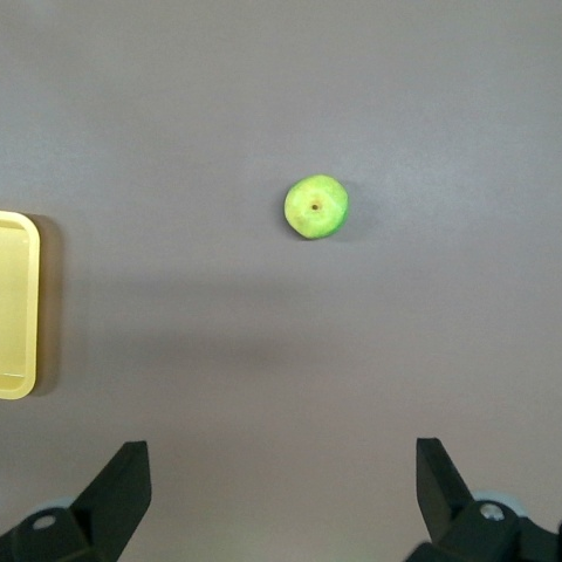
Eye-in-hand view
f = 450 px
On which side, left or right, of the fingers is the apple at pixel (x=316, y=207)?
right
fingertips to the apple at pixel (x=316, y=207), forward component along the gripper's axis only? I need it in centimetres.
40.6 cm
